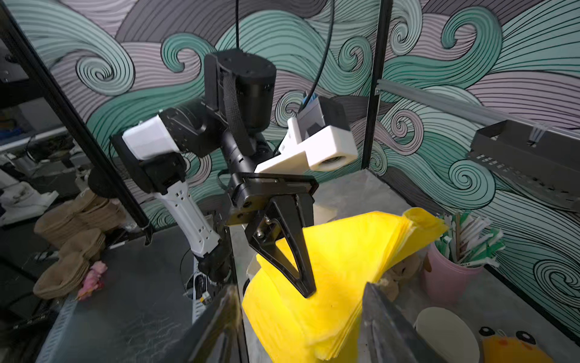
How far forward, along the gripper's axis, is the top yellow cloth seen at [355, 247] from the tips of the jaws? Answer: 6.1 cm
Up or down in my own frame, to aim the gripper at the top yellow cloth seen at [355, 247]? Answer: down
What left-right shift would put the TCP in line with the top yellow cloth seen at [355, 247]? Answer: 4.7 cm to the right
